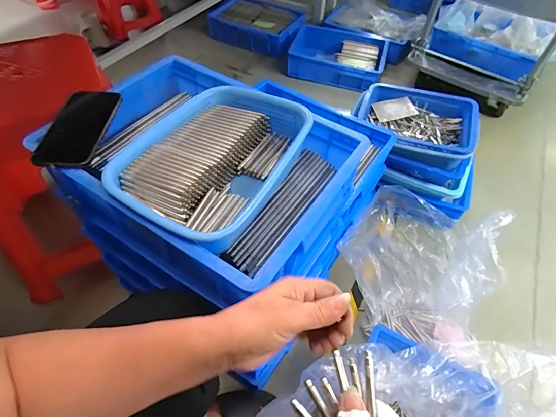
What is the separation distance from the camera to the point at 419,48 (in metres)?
1.404

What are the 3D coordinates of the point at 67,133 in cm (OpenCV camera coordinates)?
(-46.6, -16.7, 77.5)

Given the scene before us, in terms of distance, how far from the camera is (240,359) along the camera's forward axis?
29.8 cm

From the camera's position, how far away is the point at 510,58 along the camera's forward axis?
4.214 ft

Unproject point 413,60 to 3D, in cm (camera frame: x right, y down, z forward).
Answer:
(55.4, -60.8, 143.2)

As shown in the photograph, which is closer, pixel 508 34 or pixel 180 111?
pixel 180 111

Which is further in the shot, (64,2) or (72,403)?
(64,2)

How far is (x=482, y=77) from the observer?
134.9 centimetres

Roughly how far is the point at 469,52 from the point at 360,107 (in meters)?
0.662

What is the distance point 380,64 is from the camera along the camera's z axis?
1.450m

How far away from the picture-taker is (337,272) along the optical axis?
0.958m

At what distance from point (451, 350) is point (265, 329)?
38.4 centimetres

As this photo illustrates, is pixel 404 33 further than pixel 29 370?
Yes

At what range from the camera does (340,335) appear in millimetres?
322

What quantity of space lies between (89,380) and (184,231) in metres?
0.165

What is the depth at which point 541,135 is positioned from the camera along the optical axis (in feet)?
4.455

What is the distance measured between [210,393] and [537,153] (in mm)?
1414

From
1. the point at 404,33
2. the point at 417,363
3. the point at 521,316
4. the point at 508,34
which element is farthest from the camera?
the point at 404,33

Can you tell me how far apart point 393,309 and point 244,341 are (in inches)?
26.87

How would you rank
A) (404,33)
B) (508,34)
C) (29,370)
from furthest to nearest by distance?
1. (404,33)
2. (508,34)
3. (29,370)

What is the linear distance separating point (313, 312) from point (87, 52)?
778 mm

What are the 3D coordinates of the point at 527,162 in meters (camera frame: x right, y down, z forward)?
(0.885, -0.163, 1.240)

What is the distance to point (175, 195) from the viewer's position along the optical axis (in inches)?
17.66
